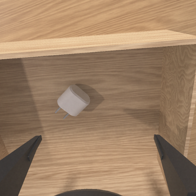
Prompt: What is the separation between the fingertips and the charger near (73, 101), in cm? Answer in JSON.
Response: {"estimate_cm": 6.7}

